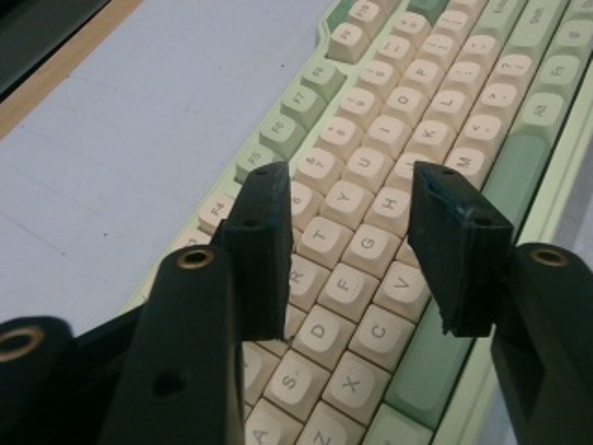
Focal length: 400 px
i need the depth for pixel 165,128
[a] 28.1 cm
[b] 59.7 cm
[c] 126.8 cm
[a]

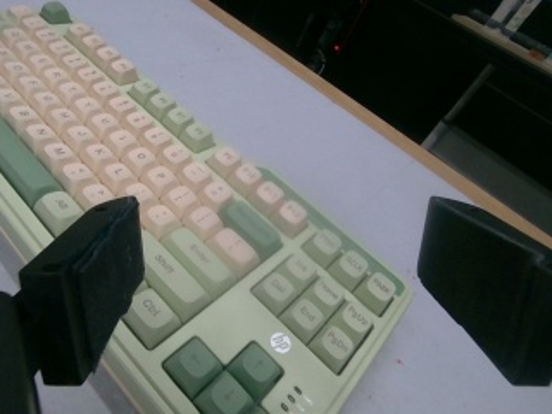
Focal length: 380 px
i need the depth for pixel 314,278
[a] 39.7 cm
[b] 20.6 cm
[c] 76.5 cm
[b]

